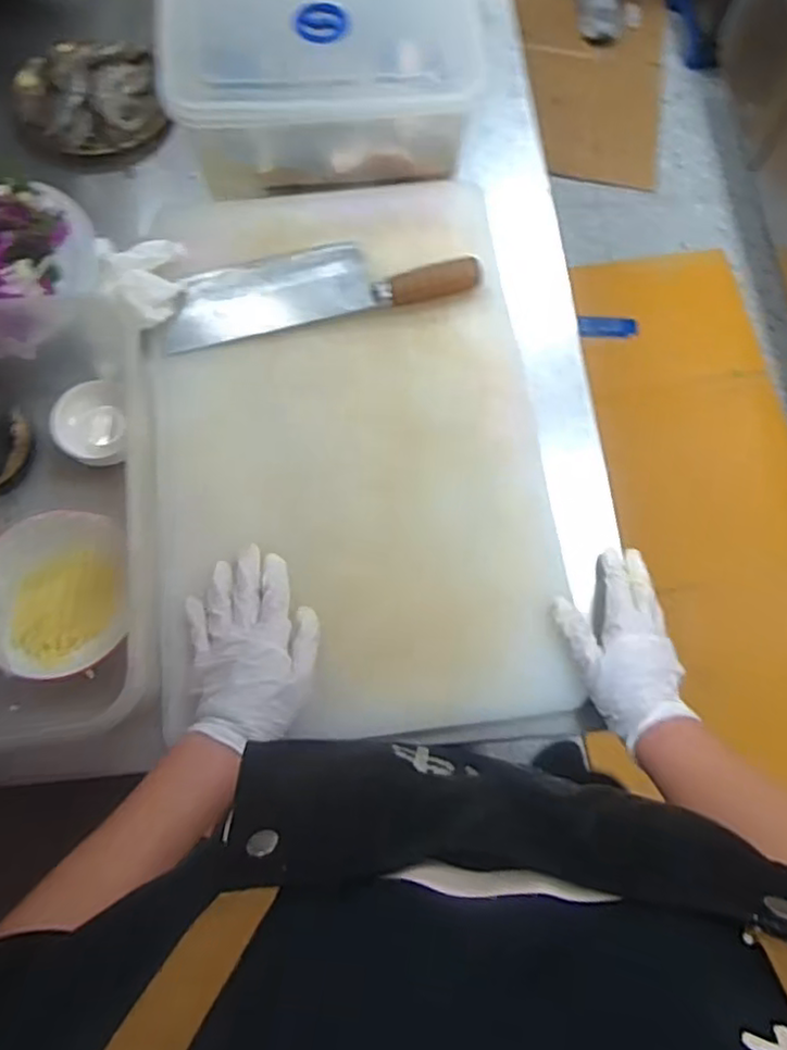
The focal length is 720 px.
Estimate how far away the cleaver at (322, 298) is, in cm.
69.6
